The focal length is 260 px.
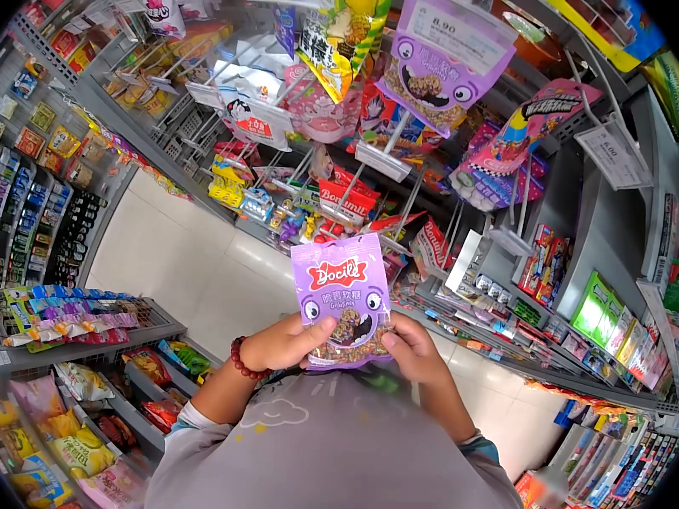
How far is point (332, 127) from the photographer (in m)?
0.444

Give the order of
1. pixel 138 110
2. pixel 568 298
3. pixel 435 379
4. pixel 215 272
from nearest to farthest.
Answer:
1. pixel 568 298
2. pixel 435 379
3. pixel 138 110
4. pixel 215 272

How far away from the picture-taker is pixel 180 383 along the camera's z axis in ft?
3.529

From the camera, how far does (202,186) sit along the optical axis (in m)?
1.105

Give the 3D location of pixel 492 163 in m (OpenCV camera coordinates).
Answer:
(0.189, -0.112, 0.268)

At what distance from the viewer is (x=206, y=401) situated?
1.014ft

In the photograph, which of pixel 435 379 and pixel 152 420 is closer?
pixel 435 379

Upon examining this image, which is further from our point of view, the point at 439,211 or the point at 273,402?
the point at 439,211

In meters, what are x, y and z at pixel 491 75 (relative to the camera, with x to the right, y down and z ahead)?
(0.135, -0.157, 0.158)

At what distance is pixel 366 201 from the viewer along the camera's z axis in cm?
57.3

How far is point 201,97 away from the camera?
275 mm

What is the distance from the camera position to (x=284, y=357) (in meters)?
0.282

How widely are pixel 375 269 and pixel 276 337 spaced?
0.478 feet

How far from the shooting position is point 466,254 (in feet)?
1.707

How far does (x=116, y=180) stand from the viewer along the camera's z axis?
1.450 meters

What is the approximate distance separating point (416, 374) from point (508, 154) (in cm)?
29.2

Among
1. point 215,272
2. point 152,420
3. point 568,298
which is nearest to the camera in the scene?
point 568,298

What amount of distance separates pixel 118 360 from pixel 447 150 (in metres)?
1.630

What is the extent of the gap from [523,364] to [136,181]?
3.091 metres

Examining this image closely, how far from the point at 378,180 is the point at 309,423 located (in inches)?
27.93

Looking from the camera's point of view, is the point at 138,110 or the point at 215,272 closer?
the point at 138,110

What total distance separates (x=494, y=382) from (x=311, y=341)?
213.6 cm

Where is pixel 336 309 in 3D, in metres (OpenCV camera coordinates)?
(-0.003, 0.064, 0.299)
